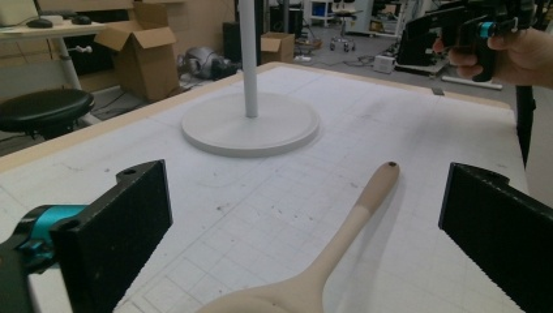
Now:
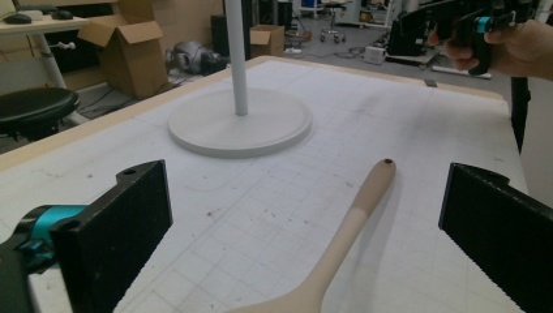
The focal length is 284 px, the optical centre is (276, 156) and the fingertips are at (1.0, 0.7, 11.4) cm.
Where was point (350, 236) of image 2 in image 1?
[352, 231]
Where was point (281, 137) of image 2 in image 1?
[289, 139]
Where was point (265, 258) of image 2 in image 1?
[271, 250]
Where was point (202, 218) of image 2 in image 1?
[212, 212]
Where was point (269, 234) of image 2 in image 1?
[275, 228]
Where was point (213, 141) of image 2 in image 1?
[224, 141]
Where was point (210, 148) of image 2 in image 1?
[221, 147]
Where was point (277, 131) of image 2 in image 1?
[285, 133]
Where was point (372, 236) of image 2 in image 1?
[374, 234]
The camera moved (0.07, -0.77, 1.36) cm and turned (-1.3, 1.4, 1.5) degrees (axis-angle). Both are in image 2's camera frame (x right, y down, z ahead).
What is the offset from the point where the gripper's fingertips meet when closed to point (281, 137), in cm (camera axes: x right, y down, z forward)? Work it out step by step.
Same point in image 1: (289, 139)
Lens distortion: small
Corrected for the turn = (289, 139) rotated by (1.3, -1.4, -1.5) degrees = (282, 132)
Parallax in y = 132 − 137 = -5 px, too small to triangulate
Depth ≈ 36.2 cm
Right of the camera = (x − centre x) × depth ÷ focal length = (281 − 276) × 36.2 ÷ 284 = 0.6 cm
Down from the camera = (y − centre y) × depth ÷ focal length = (137 − 156) × 36.2 ÷ 284 = -2.4 cm
Offset = (right, down, depth) − fingertips = (0.6, -2.4, 36.2) − (1.0, 0.7, 11.4) = (-0.4, -3.1, 24.8) cm
If I closed now, would that point be between the fingertips? no
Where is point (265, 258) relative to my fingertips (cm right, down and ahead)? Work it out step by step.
Same point in image 1: (271, 250)
Lens distortion: small
Corrected for the turn = (271, 250) rotated by (1.3, -1.4, -1.5) degrees = (266, 243)
Parallax in y = 243 − 258 = -15 px
Pixels from centre = 243 − 156 = 87 px
Depth = (focal length × move down − pixels from centre × move ahead) ÷ parallax = (284 × (-0.77) − 87 × 1.36) ÷ (-15) = (-218.68 − 118.32) ÷ (-15) = -337 ÷ (-15) = 22.5 cm
Right of the camera = (x − centre x) × depth ÷ focal length = (265 − 276) × 22.5 ÷ 284 = -0.9 cm
Down from the camera = (y − centre y) × depth ÷ focal length = (258 − 156) × 22.5 ÷ 284 = 8.1 cm
Offset = (right, down, depth) − fingertips = (-0.9, 8.1, 22.5) − (1.0, 0.7, 11.4) = (-1.9, 7.4, 11.1) cm
If I closed now, would that point be between the fingertips? no
